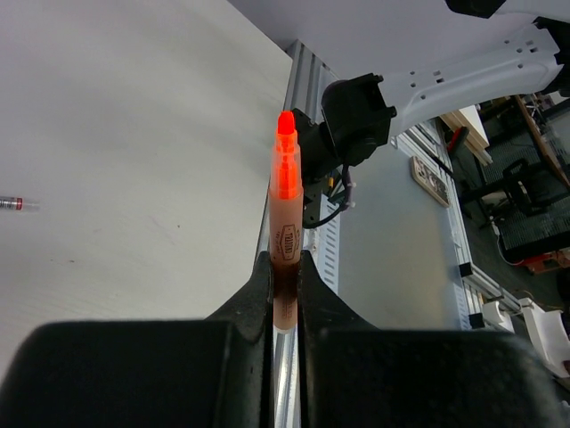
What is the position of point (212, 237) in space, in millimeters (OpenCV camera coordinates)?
(-80, 23, 359)

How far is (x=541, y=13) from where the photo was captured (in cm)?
29.5

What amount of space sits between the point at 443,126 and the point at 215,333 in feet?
3.922

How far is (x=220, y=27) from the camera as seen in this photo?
521mm

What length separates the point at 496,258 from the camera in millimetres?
3662

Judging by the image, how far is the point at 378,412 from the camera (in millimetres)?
34

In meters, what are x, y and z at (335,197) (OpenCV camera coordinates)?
(0.070, -0.028, 0.539)

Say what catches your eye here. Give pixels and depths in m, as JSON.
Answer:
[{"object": "pen", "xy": [285, 191], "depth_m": 0.105}]

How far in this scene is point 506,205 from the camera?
12.907 feet

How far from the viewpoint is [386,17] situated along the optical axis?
634 mm

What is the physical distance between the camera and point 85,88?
0.329 metres

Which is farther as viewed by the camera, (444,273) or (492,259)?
(492,259)

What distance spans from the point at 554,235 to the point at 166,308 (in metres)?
4.453

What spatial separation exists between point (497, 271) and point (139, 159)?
3915mm

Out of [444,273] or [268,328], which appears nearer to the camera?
[268,328]

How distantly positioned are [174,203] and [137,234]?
0.168ft

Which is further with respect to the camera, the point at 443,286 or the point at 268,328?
the point at 443,286

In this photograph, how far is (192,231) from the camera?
0.347m
